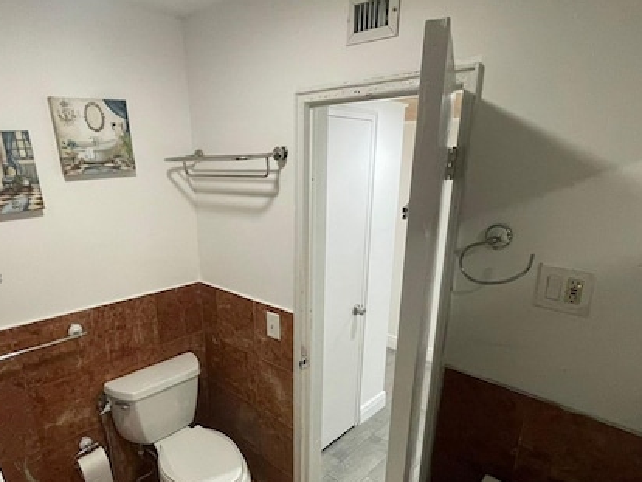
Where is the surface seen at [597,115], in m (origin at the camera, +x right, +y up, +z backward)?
(0.63, 0.28, -0.92)

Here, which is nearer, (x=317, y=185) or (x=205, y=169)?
(x=317, y=185)

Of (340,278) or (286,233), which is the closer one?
(286,233)

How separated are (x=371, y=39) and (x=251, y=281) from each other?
1049 mm

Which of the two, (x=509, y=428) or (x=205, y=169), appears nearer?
(x=509, y=428)

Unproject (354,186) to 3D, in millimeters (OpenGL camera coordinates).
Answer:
(164, 266, -1984)

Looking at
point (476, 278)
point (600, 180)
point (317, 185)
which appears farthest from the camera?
point (317, 185)

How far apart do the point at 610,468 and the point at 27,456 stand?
6.68 feet

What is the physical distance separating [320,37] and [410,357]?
1.12m

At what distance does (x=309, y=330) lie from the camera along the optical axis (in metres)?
1.54

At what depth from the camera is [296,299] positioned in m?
1.52

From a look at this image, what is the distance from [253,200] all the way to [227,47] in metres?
0.63

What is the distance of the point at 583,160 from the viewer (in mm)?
949

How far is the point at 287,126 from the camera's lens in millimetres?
1456

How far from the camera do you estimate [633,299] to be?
0.91 meters

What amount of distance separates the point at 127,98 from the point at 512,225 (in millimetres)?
1550

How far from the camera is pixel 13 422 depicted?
1.31 meters

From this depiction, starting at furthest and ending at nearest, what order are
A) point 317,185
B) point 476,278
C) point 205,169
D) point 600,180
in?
1. point 205,169
2. point 317,185
3. point 476,278
4. point 600,180

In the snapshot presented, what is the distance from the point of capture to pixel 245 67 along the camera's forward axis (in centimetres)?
154

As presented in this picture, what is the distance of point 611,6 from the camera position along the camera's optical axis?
0.89m

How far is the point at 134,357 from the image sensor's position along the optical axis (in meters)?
1.67

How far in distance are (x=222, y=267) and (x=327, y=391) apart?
924mm

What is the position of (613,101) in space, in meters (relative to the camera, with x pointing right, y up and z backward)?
(0.65, 0.30, -0.91)
